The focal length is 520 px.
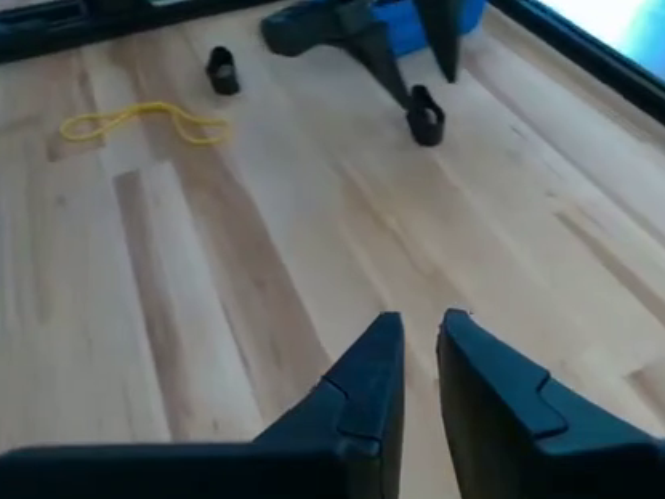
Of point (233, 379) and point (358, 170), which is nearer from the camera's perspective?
point (233, 379)

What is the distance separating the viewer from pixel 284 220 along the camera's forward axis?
1.175 ft

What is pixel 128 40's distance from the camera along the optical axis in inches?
21.24

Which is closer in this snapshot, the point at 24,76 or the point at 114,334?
the point at 114,334

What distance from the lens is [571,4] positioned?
7.504 ft

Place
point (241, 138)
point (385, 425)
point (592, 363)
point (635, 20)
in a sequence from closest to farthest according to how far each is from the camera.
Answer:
point (385, 425) → point (592, 363) → point (241, 138) → point (635, 20)

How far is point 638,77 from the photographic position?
15.98 inches

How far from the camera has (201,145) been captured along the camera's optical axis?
42.0 centimetres

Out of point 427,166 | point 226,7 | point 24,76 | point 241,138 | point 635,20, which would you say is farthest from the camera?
point 635,20

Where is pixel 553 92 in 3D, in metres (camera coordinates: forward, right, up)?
(0.430, 0.190, 0.135)

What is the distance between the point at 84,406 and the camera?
28.2cm

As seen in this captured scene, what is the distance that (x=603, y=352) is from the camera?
27.3 centimetres

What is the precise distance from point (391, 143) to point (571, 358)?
0.685 feet

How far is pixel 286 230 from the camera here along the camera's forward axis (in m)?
0.352

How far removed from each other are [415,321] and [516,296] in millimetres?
63

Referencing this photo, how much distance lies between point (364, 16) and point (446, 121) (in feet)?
0.410

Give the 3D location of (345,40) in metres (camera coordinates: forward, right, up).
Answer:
(0.324, 0.008, 0.130)

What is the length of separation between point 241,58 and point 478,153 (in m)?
0.252

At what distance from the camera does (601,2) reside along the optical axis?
7.463ft

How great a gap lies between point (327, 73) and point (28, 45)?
297mm

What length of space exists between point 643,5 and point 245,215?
2614mm

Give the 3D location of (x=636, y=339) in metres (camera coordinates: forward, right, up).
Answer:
(0.276, 0.169, -0.050)

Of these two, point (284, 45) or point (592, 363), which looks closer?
point (592, 363)
